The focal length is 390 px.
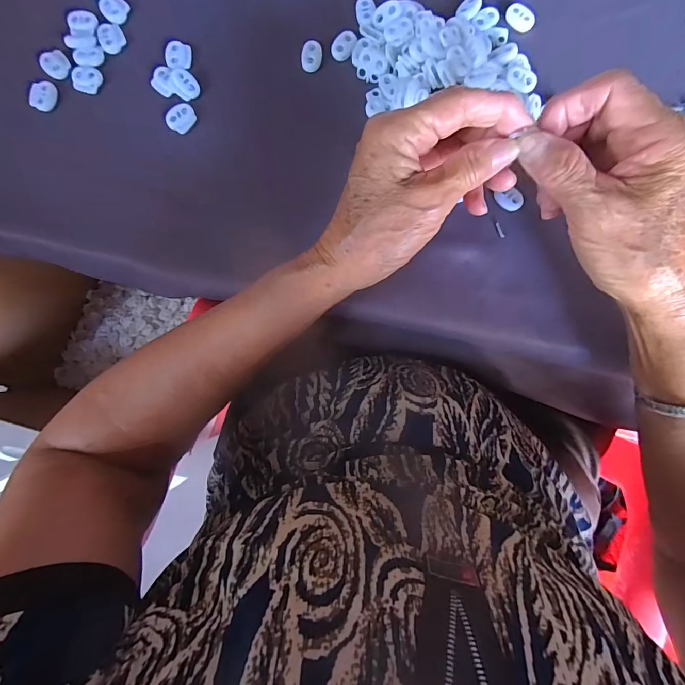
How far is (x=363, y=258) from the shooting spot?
0.692 feet

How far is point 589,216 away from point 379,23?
22.5cm

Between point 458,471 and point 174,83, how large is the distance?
350mm

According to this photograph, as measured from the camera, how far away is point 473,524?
220mm

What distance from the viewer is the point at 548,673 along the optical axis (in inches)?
6.28

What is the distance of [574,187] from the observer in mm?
202

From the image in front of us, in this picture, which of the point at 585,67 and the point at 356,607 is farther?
the point at 585,67

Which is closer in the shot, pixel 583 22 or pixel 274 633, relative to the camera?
pixel 274 633

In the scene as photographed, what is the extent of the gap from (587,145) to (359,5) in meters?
0.212

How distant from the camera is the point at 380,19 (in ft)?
0.977

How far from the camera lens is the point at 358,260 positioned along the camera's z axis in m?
0.212

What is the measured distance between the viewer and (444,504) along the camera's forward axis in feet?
0.737

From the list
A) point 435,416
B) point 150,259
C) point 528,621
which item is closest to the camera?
point 528,621

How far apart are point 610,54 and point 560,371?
0.822 ft

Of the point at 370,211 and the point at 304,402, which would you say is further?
the point at 304,402

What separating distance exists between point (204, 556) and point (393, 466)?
12.0 centimetres

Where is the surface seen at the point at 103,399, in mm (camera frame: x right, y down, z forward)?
(-153, 36, 251)

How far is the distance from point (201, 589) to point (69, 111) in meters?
0.359

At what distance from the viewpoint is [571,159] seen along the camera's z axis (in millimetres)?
201

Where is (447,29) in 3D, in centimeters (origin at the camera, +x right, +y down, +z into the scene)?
(7.7, -22.9, 28.7)

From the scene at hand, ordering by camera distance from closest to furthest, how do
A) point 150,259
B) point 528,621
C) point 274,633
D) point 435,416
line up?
point 274,633 → point 528,621 → point 435,416 → point 150,259

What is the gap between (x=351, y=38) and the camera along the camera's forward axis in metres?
0.302

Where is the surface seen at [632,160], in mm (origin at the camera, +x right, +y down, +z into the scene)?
(145, -91, 196)
